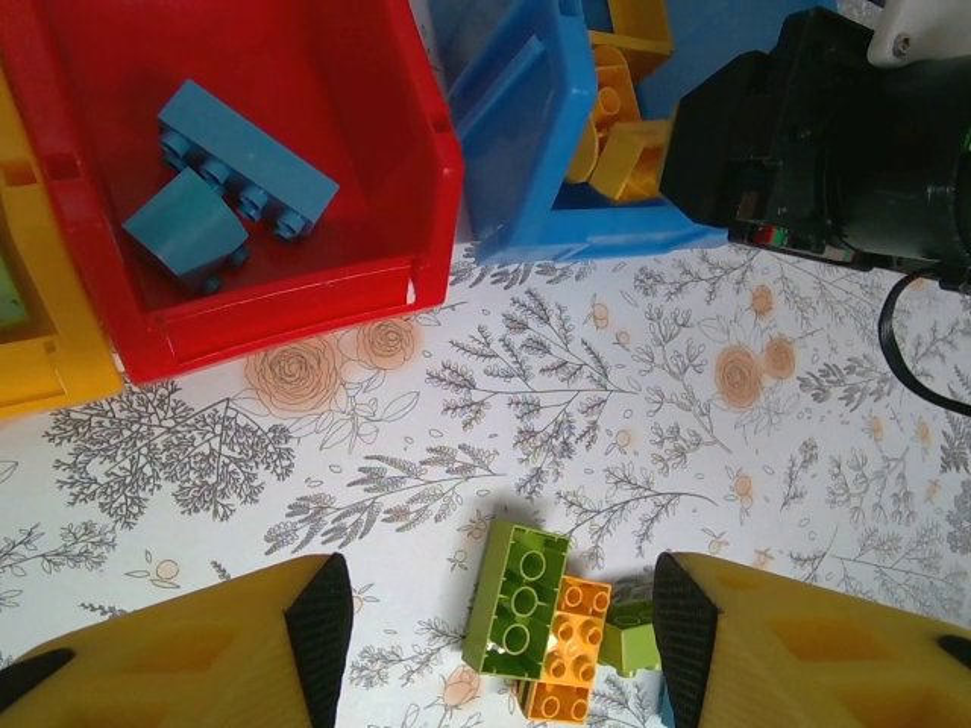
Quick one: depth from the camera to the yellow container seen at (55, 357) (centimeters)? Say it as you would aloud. Eighteen centimetres.
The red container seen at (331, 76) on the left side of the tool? Yes.
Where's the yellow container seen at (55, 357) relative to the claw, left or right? Left.
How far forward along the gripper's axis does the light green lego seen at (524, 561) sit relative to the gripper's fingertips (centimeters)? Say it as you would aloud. Thirteen centimetres.
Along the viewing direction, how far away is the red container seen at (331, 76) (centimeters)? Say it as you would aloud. Twenty-six centimetres.
